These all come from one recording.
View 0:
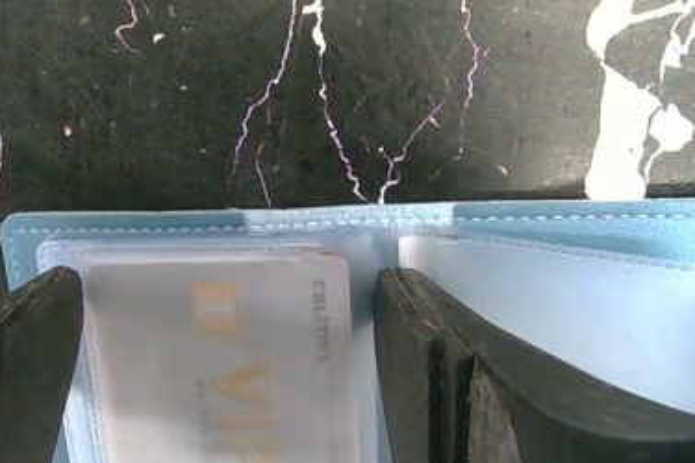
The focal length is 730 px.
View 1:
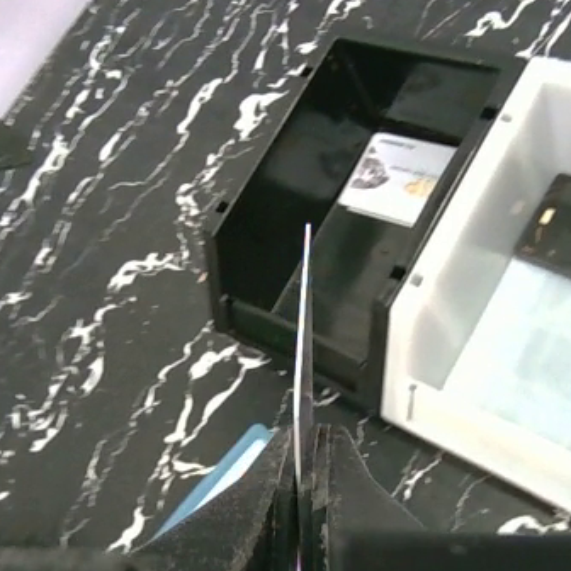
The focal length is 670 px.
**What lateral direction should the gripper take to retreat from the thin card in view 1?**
Left

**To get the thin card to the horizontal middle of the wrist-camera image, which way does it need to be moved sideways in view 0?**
Right

